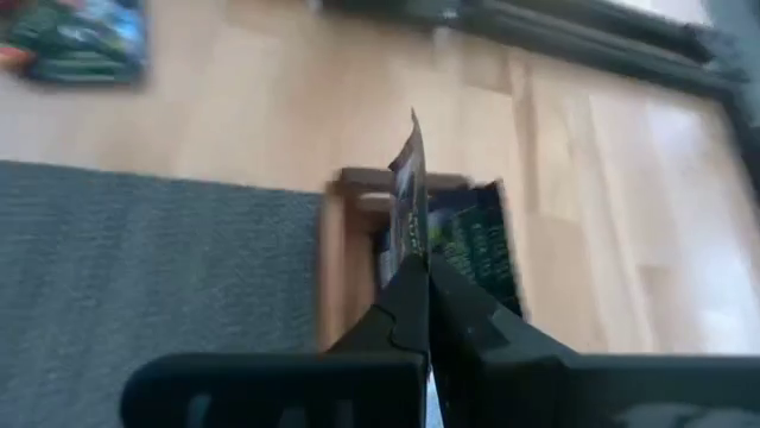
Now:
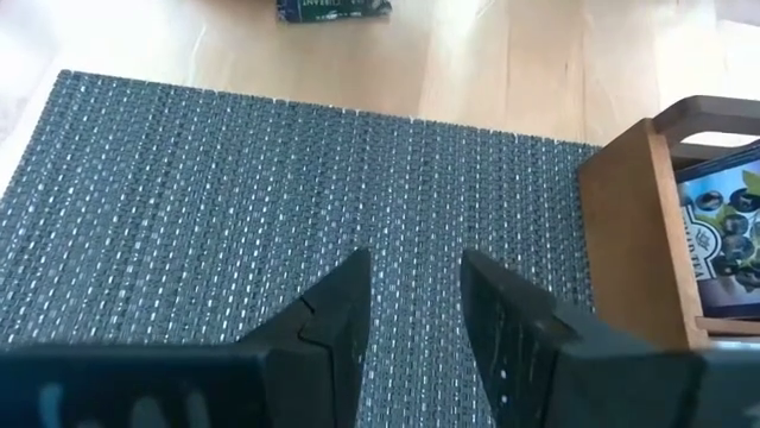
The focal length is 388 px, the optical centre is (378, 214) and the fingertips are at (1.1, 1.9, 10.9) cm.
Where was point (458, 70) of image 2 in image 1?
[220, 127]
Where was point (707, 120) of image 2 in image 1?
[360, 186]
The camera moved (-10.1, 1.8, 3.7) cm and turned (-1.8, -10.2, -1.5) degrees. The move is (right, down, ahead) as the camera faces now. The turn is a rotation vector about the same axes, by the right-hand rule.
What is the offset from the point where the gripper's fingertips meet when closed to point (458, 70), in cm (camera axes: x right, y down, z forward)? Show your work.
Match in image 1: (220, 127)
Lens distortion: small
Without the rotation = (220, 127) rotated by (1.8, 10.2, 1.5) degrees = (297, 116)
Parallax in x = 297 − 458 = -161 px
Pixels from centre = 297 − 378 = -81 px
Depth = (focal length × move right − pixels from centre × move ahead) / parallax = (388 × (-10.1) − (-81) × 3.7) / (-161) = (-3918.8 − (-299.7)) / (-161) = -3619.1 / (-161) = 22.5 cm
Right of the camera = (x − centre x) × depth / focal length = (458 − 378) × 22.5 / 388 = 4.6 cm
Down from the camera = (y − centre y) × depth / focal length = (70 − 214) × 22.5 / 388 = -8.4 cm
Offset = (right, down, depth) − fingertips = (4.6, -8.4, 22.5) − (1.1, 1.9, 10.9) = (3.5, -10.3, 11.6) cm
If I closed now, would that point be between the fingertips? no
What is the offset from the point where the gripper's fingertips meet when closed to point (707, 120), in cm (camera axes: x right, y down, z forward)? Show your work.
Match in image 1: (360, 186)
Lens distortion: small
Without the rotation = (360, 186) rotated by (1.8, 10.2, 1.5) degrees = (430, 174)
Parallax in x = 430 − 707 = -277 px
Pixels from centre = 430 − 378 = 52 px
Depth = (focal length × move right − pixels from centre × move ahead) / parallax = (388 × (-10.1) − 52 × 3.7) / (-277) = (-3918.8 − 192.4) / (-277) = -4111.2 / (-277) = 14.8 cm
Right of the camera ≈ 12.7 cm
Down from the camera ≈ -3.6 cm
Offset = (right, down, depth) − fingertips = (12.7, -3.6, 14.8) − (1.1, 1.9, 10.9) = (11.6, -5.5, 3.9) cm
If I closed now, would that point be between the fingertips? no
